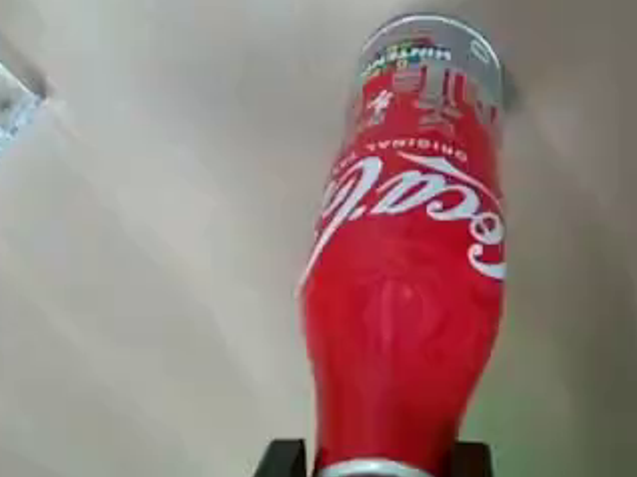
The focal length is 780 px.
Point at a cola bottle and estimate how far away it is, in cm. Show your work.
Location: (403, 279)
Edges: (301, 302), (491, 343)
Size in pixels = √((491 − 301)² + (343 − 302)²) = 194 px
Physical size ≈ 4.3 cm
Distance = focal length × physical size / size in pixels = 780 × 4.3 / 194 = 17.3 cm
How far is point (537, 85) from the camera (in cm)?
27.5
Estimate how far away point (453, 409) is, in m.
0.158
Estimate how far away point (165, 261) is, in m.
0.344
